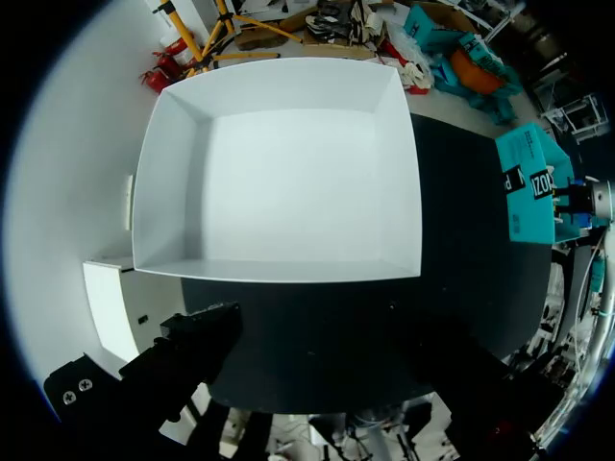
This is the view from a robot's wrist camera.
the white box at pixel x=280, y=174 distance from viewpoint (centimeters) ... 34.3
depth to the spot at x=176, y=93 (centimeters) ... 22.9
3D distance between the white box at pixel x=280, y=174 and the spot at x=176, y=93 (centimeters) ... 25.9
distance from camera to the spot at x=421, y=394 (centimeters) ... 35.1
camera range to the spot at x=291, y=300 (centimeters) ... 34.5
